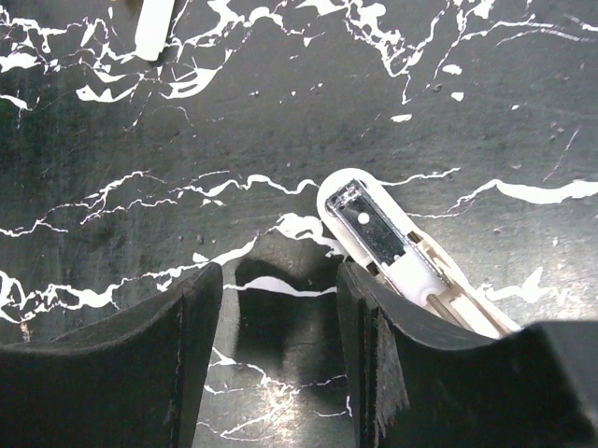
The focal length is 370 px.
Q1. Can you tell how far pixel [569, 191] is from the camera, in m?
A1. approximately 0.140 m

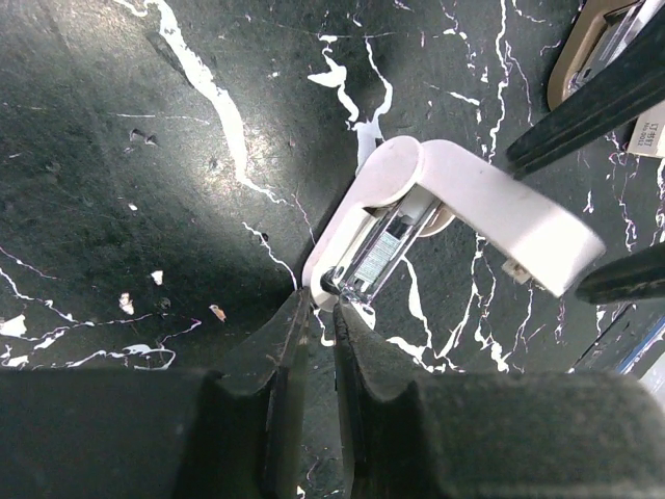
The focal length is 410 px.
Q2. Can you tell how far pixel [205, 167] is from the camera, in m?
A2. approximately 0.118 m

